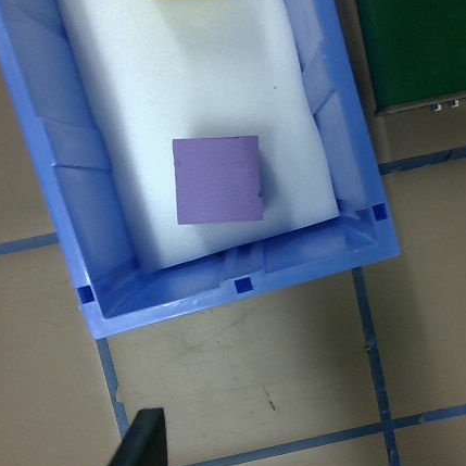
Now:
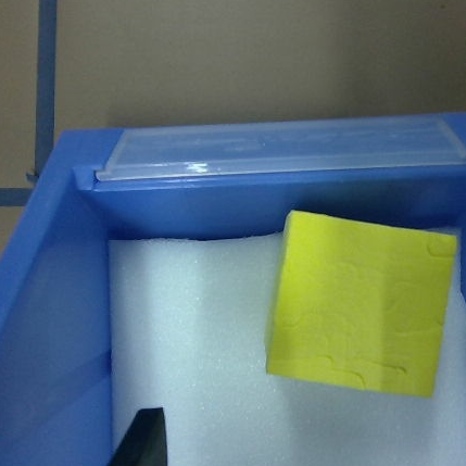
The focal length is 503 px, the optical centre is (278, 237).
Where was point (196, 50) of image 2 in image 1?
out of view
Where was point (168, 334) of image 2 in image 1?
[102, 9]
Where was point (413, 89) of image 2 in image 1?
out of view
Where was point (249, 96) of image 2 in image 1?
out of view
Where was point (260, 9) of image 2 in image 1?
out of view
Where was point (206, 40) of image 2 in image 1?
out of view
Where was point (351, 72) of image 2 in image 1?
out of view
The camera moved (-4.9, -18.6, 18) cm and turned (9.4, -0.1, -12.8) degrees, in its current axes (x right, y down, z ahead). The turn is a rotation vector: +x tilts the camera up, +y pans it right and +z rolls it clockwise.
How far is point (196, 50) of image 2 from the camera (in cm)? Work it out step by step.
In image 1: out of view, so can't triangulate
Depth by eye ≈ 27.6 cm
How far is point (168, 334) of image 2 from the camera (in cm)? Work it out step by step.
In image 1: (102, 9)
Lens distortion: small
With the camera's turn undone = (102, 9) rotated by (-9.4, 0.1, 12.8) degrees = (157, 72)
Shift in y = 72 - 334 = -262 px
Pixels from centre = 72 - 237 = -165 px
Depth = (focal length * move down - pixels from centre * move ahead) / shift = (503 * (-18.6) - (-165) * 18) / (-262) = (-9355.8 - (-2970)) / (-262) = -6385.8 / (-262) = 24.4 cm
